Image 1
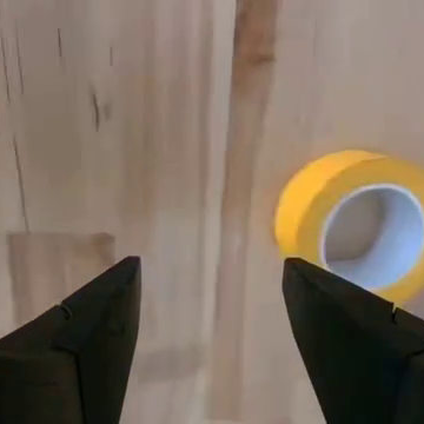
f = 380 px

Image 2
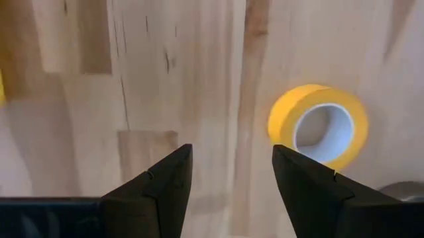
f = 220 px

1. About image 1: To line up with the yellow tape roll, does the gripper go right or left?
Right
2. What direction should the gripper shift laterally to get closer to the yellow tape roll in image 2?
Right
